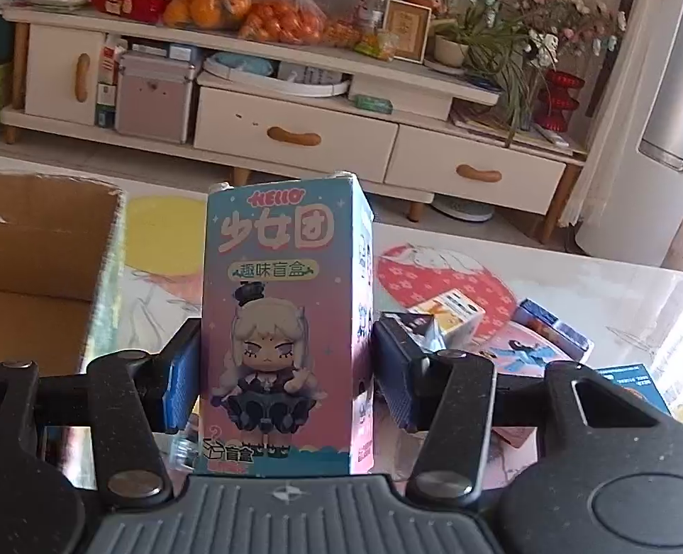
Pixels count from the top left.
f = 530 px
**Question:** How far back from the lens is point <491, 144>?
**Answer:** 1.35m

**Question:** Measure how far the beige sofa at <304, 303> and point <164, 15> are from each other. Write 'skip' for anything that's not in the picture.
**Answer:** skip

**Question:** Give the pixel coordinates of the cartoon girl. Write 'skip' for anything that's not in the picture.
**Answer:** <289, 321>

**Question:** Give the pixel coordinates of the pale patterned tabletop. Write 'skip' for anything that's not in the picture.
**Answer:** <642, 300>

